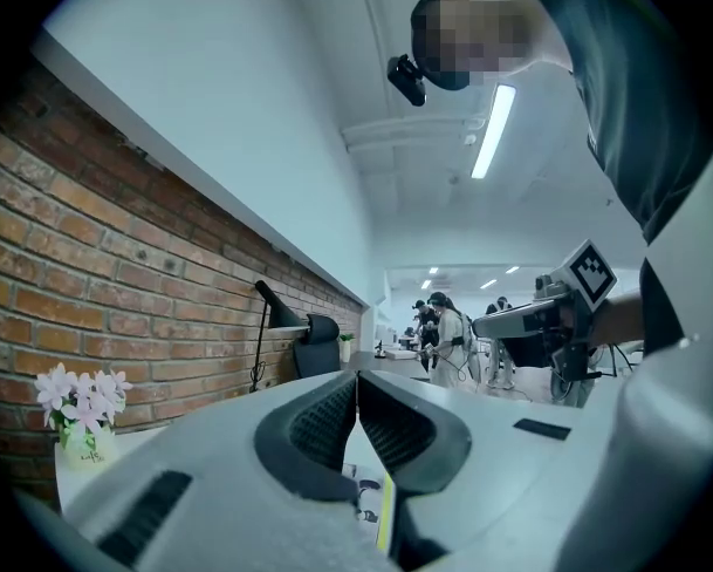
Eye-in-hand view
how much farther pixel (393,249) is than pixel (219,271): 8.1 feet.
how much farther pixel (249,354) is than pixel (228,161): 0.8 feet.
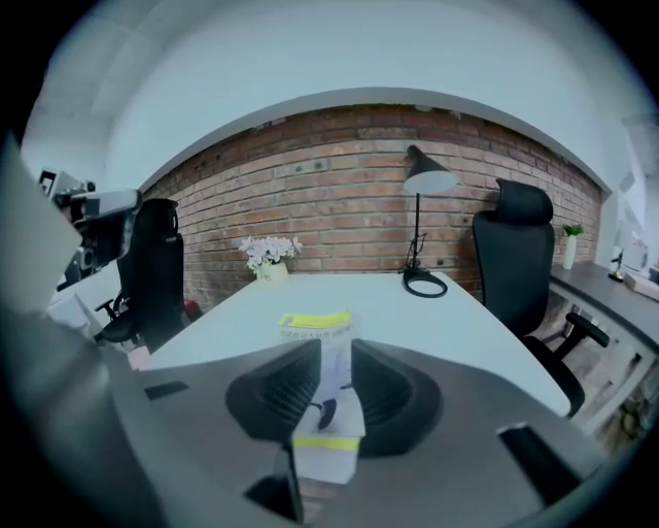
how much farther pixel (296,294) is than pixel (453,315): 0.6 feet.
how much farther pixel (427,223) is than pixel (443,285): 0.4 feet.
